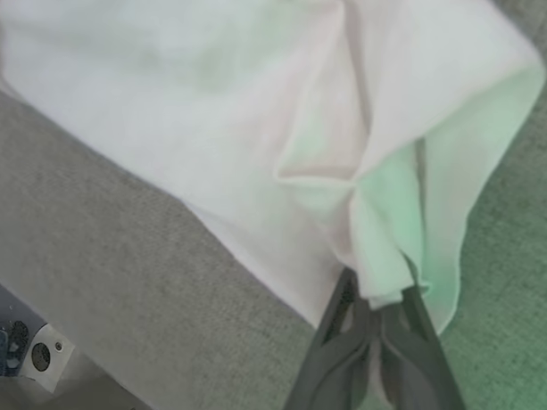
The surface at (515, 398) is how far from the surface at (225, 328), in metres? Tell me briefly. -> The distance separating the surface at (225, 328) and the surface at (515, 398) is roughly 0.074 m.
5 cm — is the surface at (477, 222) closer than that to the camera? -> Nope
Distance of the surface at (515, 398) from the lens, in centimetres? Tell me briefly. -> From the viewpoint of this photo, the surface at (515, 398) is 8.5 cm away.
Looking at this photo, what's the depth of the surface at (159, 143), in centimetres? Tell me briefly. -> Along the camera's viewing axis, the surface at (159, 143) is 10.4 cm out.
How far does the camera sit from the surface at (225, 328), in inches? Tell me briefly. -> The surface at (225, 328) has a depth from the camera of 4.9 in.
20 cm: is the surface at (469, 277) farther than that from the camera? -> Nope
